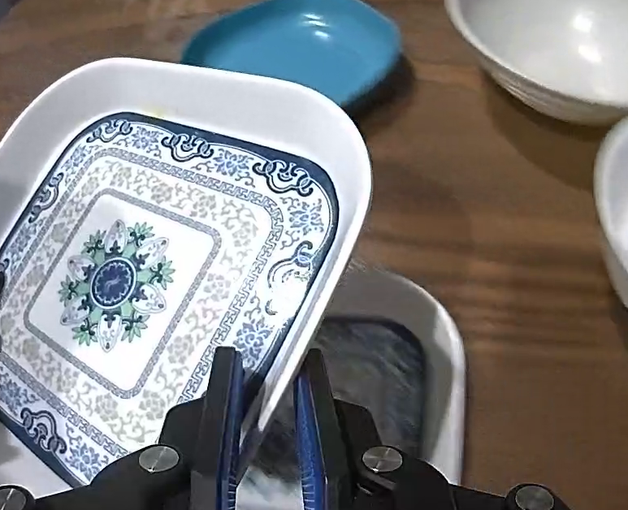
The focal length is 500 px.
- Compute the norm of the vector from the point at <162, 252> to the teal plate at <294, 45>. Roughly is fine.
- 22cm
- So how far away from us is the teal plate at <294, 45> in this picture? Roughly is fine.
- 32cm
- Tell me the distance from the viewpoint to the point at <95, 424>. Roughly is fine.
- 13cm
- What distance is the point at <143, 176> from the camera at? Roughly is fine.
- 16cm
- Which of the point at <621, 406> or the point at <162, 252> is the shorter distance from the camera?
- the point at <162, 252>
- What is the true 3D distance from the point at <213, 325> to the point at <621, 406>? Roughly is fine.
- 18cm
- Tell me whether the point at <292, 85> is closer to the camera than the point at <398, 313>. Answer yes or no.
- yes
